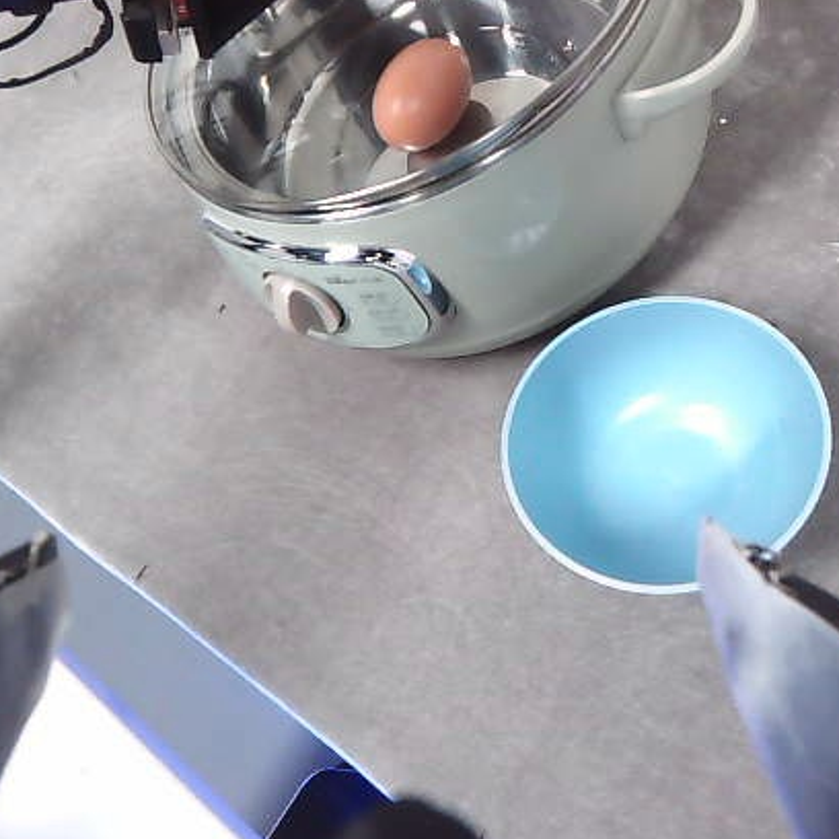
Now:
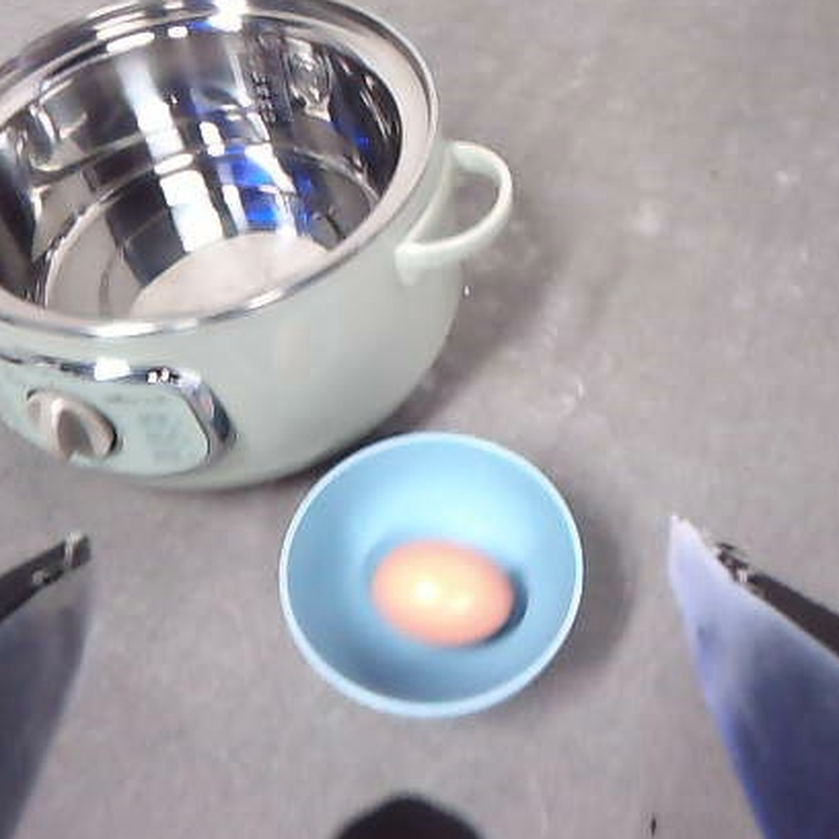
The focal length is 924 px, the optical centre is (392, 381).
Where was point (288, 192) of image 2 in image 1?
[519, 28]
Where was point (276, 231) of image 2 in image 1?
[505, 76]
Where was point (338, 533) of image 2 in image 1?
[563, 405]
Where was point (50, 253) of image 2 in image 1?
[283, 134]
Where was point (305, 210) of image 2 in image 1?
[537, 48]
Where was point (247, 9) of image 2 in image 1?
out of view
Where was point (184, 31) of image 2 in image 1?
out of view
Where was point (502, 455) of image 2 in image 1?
[743, 322]
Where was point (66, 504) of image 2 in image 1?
[317, 370]
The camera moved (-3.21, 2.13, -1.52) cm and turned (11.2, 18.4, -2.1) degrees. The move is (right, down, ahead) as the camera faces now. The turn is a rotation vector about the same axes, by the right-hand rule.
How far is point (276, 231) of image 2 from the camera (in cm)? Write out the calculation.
Match in image 1: (505, 76)
Lens distortion: small
With the camera's turn undone = (505, 76) rotated by (-11.2, -18.4, 2.1) degrees = (214, 264)
Shift in x = 214 - 276 = -62 px
Pixels from centre = 214 - 392 = -178 px
Depth = (focal length · move right - pixels from centre · move ahead) / shift = (924 · (-3.21) - (-178) · (-1.52)) / (-62) = (-2966.04 - 270.56) / (-62) = -3236.6 / (-62) = 52.2 cm
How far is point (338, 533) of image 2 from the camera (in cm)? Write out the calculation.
Match in image 1: (563, 405)
Lens distortion: small
With the camera's turn undone = (563, 405) rotated by (-11.2, -18.4, 2.1) degrees = (259, 591)
Shift in x = 259 - 338 = -79 px
Pixels from centre = 259 - 392 = -133 px
Depth = (focal length · move right - pixels from centre · move ahead) / shift = (924 · (-3.21) - (-133) · (-1.52)) / (-79) = (-2966.04 - 202.16) / (-79) = -3168.2 / (-79) = 40.1 cm
